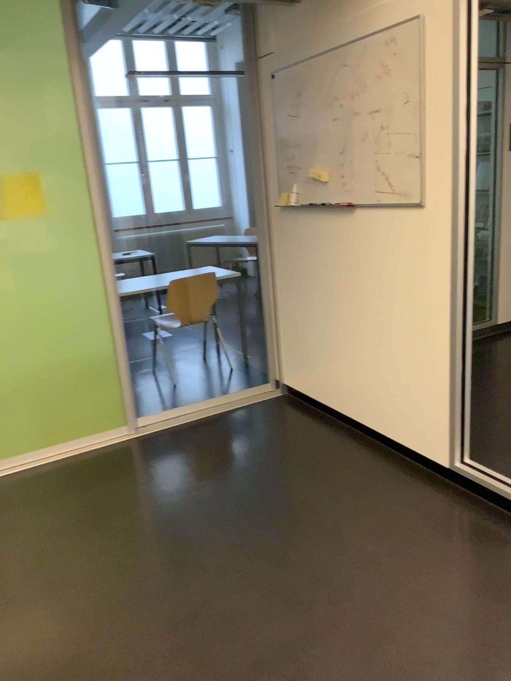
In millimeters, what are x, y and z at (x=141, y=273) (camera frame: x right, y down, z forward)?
(-956, -498, 4793)

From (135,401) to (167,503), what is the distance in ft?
4.74

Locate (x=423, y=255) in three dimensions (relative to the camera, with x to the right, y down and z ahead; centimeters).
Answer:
(75, -35, 254)

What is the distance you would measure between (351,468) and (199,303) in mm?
1915

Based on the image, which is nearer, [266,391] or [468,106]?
[468,106]

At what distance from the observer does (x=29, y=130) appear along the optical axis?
2.94 metres

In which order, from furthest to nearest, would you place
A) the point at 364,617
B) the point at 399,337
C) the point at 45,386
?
the point at 45,386, the point at 399,337, the point at 364,617

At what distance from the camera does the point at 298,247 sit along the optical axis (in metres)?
3.48

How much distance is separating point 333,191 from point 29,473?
2242 mm

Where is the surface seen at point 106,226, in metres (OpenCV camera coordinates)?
(-0.85, -0.62, 3.28)

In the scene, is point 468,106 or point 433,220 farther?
point 433,220

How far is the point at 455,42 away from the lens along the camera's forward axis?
7.26 feet

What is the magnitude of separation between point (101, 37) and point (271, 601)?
9.59 ft

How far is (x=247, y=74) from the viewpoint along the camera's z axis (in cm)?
356

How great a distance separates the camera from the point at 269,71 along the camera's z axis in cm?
336

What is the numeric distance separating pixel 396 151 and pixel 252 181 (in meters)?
1.38

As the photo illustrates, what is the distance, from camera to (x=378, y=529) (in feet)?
7.81

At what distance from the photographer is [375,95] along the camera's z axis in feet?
8.49

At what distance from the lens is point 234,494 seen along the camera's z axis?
2742 mm

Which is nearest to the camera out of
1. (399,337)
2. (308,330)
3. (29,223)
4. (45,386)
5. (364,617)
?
(364,617)

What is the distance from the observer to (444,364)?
2561mm

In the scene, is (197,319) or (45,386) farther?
(197,319)

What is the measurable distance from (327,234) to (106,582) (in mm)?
2044
